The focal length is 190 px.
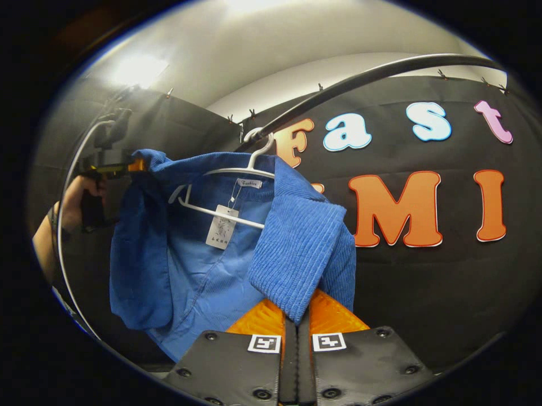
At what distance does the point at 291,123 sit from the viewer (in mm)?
1048

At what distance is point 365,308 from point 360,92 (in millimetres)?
1271

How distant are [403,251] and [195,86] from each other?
2.852 meters

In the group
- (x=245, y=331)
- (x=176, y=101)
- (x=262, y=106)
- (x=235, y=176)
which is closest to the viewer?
(x=245, y=331)

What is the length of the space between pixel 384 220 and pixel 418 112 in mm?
622

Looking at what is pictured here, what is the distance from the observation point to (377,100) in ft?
2.247

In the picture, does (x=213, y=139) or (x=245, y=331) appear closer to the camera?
(x=245, y=331)

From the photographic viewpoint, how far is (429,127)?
488 millimetres

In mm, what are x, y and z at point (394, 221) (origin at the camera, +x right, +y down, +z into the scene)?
(467, 78, 568)

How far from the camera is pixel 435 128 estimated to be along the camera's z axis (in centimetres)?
46.9

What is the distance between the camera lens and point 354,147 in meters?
0.738

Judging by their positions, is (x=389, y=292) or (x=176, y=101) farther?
(x=176, y=101)

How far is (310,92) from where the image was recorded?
1108mm

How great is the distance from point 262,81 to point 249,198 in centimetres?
224.8

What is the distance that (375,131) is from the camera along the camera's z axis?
679mm

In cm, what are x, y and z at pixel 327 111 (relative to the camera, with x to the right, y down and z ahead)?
(31.0, -60.5, 88.6)

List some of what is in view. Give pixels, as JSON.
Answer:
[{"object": "black rail", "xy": [371, 76]}]

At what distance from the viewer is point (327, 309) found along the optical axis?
91 millimetres
